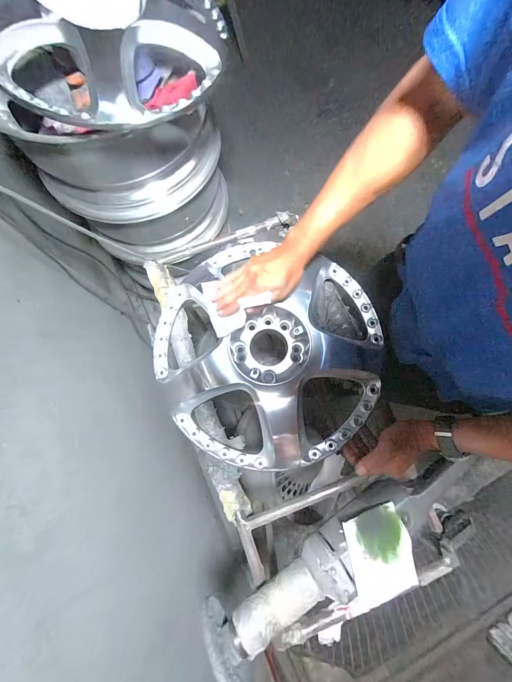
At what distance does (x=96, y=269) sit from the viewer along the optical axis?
1084 mm

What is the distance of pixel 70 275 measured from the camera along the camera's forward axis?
731mm

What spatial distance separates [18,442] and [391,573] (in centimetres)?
59.3

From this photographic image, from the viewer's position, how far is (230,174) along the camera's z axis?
1.352 metres

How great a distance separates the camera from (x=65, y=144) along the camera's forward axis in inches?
19.88

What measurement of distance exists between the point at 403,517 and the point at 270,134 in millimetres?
1540

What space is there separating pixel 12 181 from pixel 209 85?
0.792 meters

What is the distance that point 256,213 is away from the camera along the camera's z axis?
4.680 feet

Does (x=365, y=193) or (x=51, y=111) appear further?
(x=51, y=111)

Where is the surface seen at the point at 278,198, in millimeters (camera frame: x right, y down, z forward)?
(124, -787, 1489)

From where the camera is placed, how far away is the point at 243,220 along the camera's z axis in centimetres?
138.9

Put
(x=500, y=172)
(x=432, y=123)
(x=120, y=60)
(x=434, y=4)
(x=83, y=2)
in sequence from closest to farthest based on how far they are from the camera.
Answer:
(x=500, y=172) → (x=432, y=123) → (x=120, y=60) → (x=83, y=2) → (x=434, y=4)

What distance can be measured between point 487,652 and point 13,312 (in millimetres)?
1729

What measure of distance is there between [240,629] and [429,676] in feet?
3.913

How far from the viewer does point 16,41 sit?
419 mm

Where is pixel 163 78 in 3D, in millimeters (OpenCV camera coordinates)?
(-181, -516, 530)

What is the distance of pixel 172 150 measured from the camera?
1.998 ft

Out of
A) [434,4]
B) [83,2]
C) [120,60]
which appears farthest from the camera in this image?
[434,4]

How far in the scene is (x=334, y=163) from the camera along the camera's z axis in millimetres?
1437

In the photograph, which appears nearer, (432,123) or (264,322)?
(432,123)

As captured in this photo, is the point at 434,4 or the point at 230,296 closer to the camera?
the point at 230,296

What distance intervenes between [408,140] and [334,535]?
56.7 cm

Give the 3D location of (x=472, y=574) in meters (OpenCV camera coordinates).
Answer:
(0.868, 0.937, 1.079)
